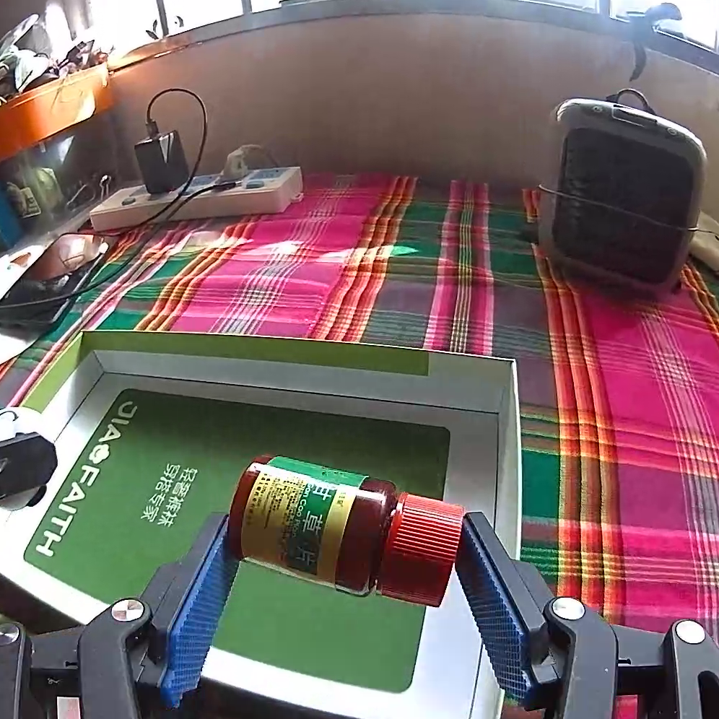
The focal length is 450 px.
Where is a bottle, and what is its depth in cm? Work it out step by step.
Location: (343, 530)
Edges: (234, 497), (454, 561)
Size in the image = √((454 - 234)² + (561 - 497)²) = 229 px
True size ≈ 5.5 cm
Depth = focal length · true size / size in the image = 450 · 5.5 / 229 = 10.8 cm
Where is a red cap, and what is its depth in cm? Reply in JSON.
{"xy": [423, 539], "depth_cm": 9.9}
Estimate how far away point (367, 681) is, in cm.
13.2
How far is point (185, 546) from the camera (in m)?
0.172
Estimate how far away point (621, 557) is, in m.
0.150
